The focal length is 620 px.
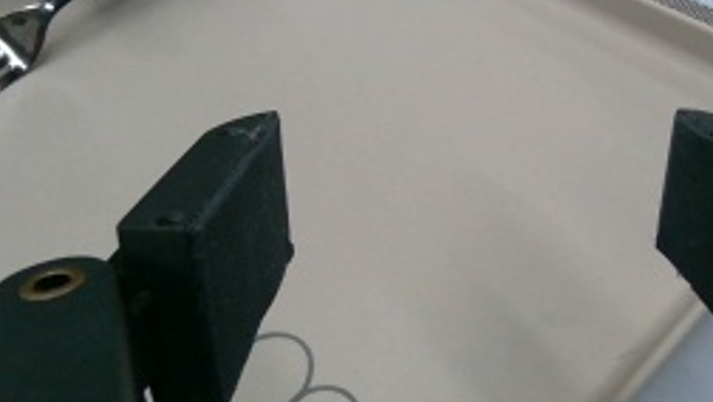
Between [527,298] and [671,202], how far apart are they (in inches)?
2.68

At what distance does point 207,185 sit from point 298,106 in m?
0.150

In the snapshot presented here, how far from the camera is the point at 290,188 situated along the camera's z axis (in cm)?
21.0

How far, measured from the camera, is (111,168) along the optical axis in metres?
0.237

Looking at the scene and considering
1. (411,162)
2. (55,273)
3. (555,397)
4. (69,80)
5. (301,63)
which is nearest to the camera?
(55,273)

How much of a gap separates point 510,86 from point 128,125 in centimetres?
14.7

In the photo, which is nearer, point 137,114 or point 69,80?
point 137,114

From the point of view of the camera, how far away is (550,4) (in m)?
0.226

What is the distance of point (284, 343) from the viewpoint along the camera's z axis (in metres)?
0.177

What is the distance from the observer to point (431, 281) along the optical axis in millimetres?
175

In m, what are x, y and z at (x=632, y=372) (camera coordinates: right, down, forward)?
(0.066, 0.041, 0.141)

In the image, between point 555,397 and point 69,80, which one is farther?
point 69,80

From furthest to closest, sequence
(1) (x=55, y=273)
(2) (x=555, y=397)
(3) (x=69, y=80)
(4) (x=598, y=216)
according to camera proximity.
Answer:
(3) (x=69, y=80), (4) (x=598, y=216), (2) (x=555, y=397), (1) (x=55, y=273)

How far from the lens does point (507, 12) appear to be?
0.230 m

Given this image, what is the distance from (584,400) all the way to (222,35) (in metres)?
0.203

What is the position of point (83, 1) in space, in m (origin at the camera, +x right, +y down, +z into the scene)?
(-0.132, -0.098, 0.311)

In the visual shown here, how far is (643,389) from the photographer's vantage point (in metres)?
0.145

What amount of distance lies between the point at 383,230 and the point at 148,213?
0.116m

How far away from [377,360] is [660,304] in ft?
0.249

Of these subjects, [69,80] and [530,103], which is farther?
[69,80]

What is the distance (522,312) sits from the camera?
163 mm

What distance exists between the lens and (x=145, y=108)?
0.252m

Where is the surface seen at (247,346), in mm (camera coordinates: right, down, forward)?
(-15, 21, 92)
